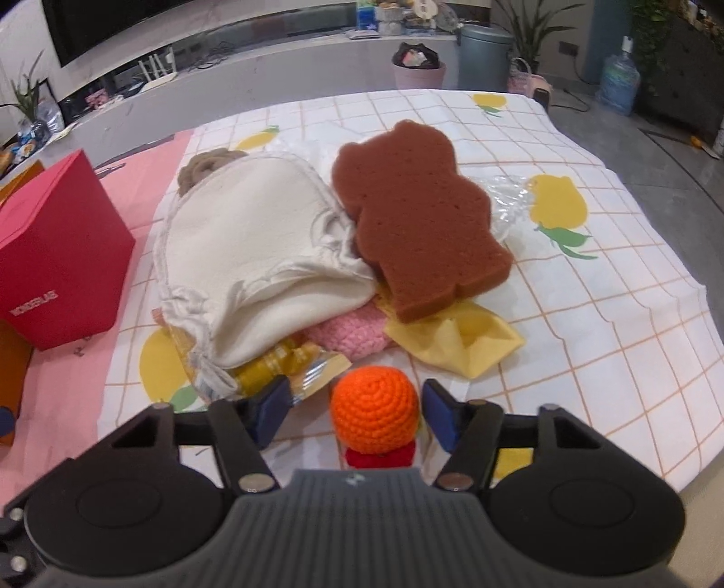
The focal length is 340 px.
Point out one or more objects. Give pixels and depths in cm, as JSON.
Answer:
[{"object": "yellow cloth", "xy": [471, 344], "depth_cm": 18.0}, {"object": "brown bear-shaped sponge", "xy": [416, 217], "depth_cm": 17.2}, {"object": "cream cloth mitt", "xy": [258, 253], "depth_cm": 19.3}]

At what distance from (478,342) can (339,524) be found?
5.97 inches

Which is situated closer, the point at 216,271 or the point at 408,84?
the point at 216,271

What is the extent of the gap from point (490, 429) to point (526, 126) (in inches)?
17.41

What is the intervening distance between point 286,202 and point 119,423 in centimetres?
18.9

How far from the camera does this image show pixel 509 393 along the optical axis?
178mm

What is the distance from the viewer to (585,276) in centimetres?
22.3

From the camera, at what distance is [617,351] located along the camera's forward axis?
181 mm

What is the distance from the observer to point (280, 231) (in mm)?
201

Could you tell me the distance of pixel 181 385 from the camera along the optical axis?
19.4cm

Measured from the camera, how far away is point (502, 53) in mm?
1059

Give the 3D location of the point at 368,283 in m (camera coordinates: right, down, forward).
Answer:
(0.006, -0.011, 0.179)

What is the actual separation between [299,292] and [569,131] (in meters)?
1.68

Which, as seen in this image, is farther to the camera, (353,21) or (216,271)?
(353,21)

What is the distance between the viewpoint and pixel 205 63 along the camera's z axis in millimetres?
1229

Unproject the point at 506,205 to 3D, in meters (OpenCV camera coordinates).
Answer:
(0.101, -0.068, 0.208)

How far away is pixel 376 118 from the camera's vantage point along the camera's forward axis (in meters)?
0.38

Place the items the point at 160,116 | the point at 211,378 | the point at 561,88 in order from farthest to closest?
the point at 561,88
the point at 160,116
the point at 211,378
